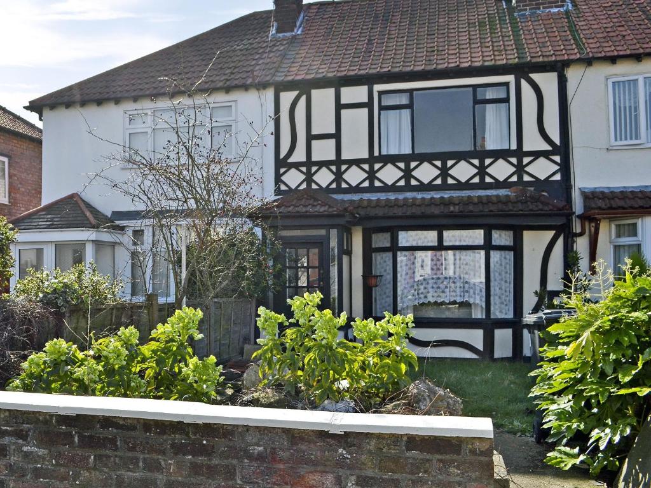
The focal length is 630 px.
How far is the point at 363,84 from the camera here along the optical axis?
12.8m

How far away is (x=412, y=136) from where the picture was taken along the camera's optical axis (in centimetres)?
1247

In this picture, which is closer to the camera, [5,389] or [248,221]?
[5,389]

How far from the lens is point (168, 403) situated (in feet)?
11.3

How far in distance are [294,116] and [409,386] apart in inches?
373

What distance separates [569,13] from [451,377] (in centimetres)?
866

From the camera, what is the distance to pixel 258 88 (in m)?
13.2

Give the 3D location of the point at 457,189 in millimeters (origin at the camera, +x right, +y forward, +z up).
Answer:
(2521, 12109, 1039)

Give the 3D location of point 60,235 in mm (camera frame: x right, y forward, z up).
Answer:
(-5561, 13273, 180)

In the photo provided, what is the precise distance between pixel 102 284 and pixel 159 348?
4.67 metres

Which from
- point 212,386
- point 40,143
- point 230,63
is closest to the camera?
point 212,386

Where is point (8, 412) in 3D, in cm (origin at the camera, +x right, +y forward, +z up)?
(-178, 355, -95)

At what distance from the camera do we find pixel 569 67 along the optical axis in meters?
11.9

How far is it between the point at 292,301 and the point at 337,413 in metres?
1.21

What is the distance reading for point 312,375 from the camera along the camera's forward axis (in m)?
4.05

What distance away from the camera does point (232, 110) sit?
1352 centimetres

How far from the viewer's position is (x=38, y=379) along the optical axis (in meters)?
4.33

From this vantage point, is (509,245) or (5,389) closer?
(5,389)

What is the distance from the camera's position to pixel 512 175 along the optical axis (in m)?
11.9

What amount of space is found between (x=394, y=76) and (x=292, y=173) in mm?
2803

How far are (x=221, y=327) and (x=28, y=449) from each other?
6338mm

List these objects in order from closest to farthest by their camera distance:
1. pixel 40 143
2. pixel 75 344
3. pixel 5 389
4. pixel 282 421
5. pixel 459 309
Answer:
pixel 282 421 → pixel 5 389 → pixel 75 344 → pixel 459 309 → pixel 40 143

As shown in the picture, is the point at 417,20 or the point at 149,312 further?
the point at 417,20
